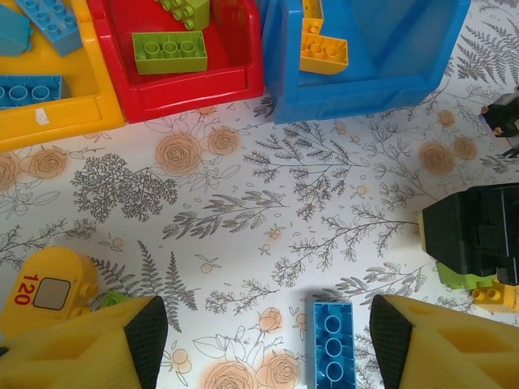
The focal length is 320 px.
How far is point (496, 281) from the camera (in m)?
0.267
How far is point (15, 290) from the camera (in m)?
0.201
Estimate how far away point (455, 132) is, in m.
0.343
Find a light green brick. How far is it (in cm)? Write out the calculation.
Location: (169, 53)
Opposite edges: (134, 54), (206, 51)
Apparent size = √((206 − 134)² + (54 − 51)²) = 72 px
Physical size ≈ 6.5 cm
Depth = focal length × physical size ÷ apparent size = 320 × 6.5 ÷ 72 = 28.9 cm
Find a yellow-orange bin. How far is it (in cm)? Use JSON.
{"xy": [89, 113], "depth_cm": 24.1}
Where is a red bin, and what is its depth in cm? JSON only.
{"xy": [186, 97], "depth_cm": 26.2}
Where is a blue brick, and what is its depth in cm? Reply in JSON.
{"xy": [334, 350], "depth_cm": 23.5}
